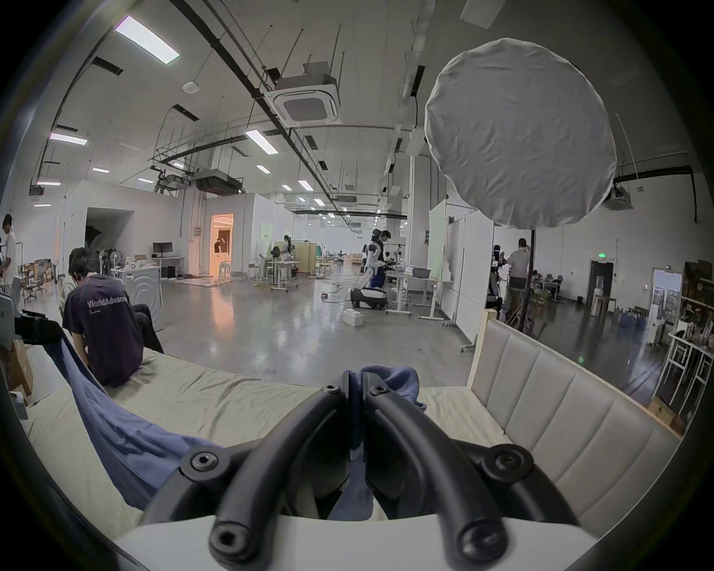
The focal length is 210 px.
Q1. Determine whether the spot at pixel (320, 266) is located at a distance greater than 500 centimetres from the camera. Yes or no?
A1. yes

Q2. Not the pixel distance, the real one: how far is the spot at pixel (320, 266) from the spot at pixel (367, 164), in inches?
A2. Approximately 152.0 inches.

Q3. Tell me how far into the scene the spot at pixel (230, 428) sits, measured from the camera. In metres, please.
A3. The spot at pixel (230, 428) sits about 0.523 metres away.

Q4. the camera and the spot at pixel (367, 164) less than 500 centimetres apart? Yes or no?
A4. no

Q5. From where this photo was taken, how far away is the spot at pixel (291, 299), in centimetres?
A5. About 446.8 centimetres.

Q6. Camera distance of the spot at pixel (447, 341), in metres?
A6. I'd estimate 2.650 metres.

